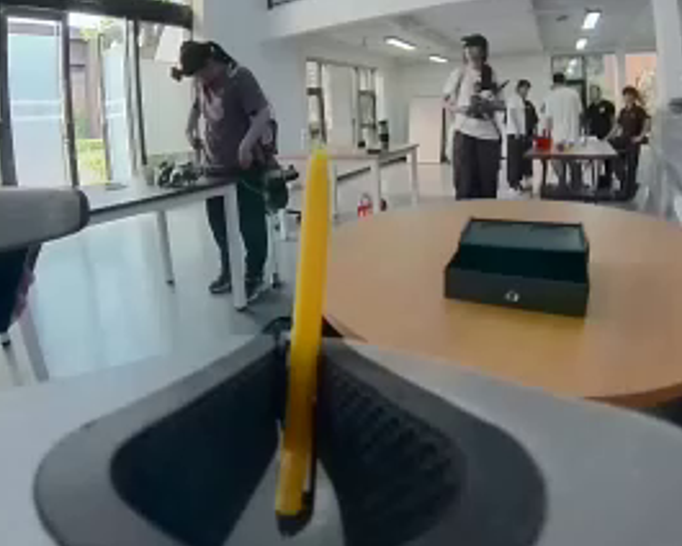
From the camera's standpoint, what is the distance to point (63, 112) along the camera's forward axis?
3245 millimetres

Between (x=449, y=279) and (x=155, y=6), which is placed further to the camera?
(x=155, y=6)

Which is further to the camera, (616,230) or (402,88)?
(402,88)

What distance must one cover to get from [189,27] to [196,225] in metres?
2.783

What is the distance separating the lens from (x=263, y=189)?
6.995 feet

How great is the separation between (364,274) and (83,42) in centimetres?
450.2

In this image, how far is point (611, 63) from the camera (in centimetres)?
597.1

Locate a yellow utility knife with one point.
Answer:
[304, 328]

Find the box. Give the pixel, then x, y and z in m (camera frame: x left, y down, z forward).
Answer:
(518, 263), at (-0.339, -0.005, 0.738)

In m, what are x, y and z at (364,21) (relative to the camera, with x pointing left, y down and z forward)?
(-0.379, -3.272, 4.413)

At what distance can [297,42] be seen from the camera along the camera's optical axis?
220.84 inches

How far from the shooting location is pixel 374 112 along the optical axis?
6787mm

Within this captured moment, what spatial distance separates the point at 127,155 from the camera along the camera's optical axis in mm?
4171

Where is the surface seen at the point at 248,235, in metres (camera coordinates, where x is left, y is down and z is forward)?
(0.540, -0.204, 2.251)

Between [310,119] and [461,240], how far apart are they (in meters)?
6.160

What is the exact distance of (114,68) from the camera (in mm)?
3658

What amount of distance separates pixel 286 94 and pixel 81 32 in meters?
3.273

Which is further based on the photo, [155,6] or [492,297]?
[155,6]

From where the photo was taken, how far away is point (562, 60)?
20.728 feet
